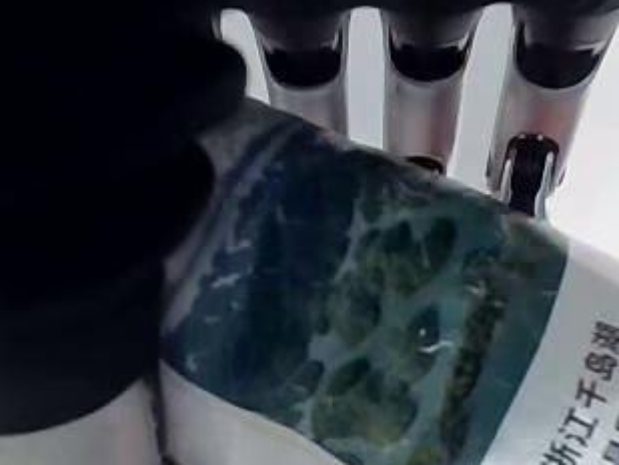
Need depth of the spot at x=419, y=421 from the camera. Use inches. Maybe 2.7 in.
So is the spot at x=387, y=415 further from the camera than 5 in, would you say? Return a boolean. False
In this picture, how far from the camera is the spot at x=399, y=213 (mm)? The camera is 81 mm from the spot at x=399, y=213.
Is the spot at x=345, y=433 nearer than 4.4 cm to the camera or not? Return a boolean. False
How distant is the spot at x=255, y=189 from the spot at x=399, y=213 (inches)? Roughly 0.8 in in a straight line.
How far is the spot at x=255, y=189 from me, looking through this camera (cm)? Maybe 8.2 cm.
